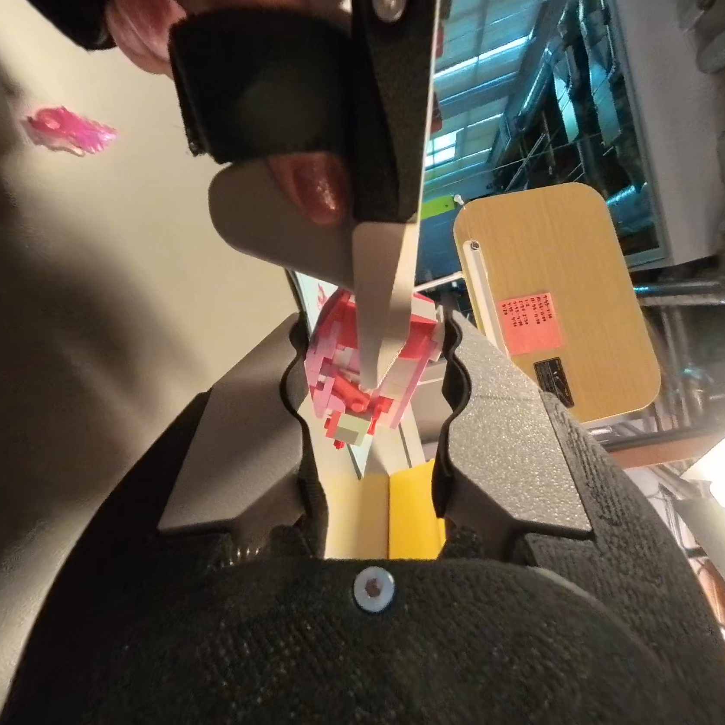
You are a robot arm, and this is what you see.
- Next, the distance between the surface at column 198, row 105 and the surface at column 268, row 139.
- Just about 1.6 centimetres.
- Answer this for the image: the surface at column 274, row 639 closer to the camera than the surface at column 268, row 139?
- yes
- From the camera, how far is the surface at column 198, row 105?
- The depth is 7.3 centimetres.
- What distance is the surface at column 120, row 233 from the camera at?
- Roughly 12.8 centimetres.
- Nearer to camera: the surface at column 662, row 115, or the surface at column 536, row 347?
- Closer: the surface at column 536, row 347
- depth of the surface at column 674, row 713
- Roughly 4.0 centimetres from the viewpoint.
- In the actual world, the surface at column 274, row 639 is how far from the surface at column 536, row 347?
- About 50.1 centimetres.
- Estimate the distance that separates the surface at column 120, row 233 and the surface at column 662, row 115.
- My estimate is 343.9 centimetres.
